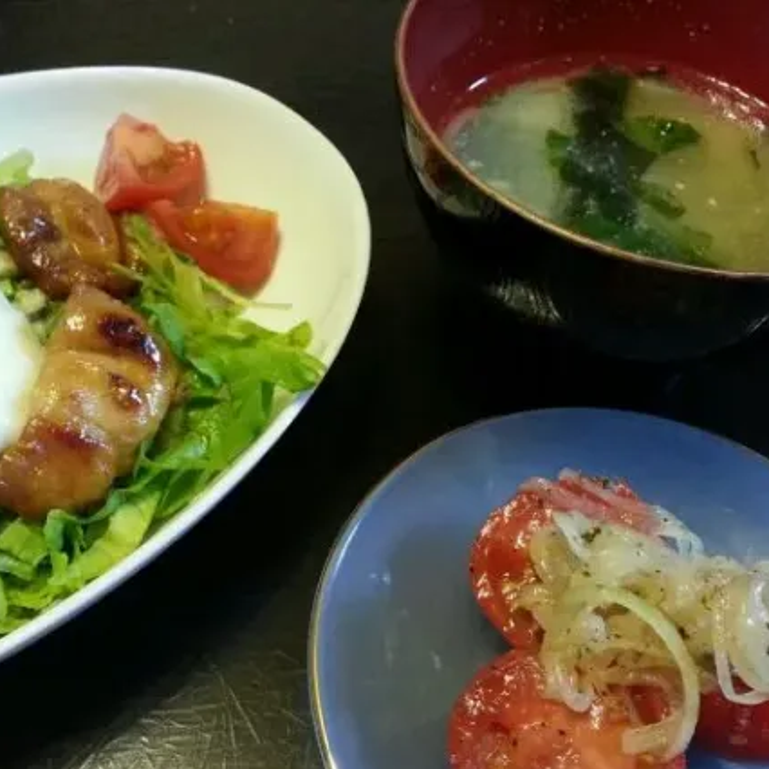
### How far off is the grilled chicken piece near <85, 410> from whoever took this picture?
~37 cm.

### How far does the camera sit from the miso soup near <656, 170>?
~41 cm.

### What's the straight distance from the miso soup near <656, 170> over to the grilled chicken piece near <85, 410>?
~14 cm.

